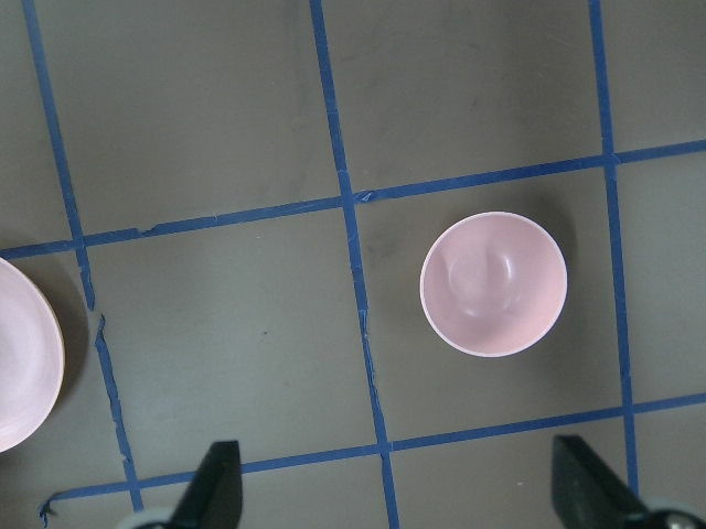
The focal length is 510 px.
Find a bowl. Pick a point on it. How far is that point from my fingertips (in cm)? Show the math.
Where the fingertips would meet: at (393, 450), depth ≈ 16.0 cm
Bowl: at (494, 283), depth ≈ 46.5 cm
Ahead = object depth - fingertip depth = 46.5 - 16.0 = 30.5 cm
Right of the fingertips ≈ 11.5 cm
Down from the fingertips ≈ -4.2 cm
Total distance = √(ahead² + right² + down²) = √(30.5² + 11.5² + (-4.2)²) = 32.9 cm
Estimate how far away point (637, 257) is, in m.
0.468
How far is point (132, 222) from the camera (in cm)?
45.4
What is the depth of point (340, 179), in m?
0.453
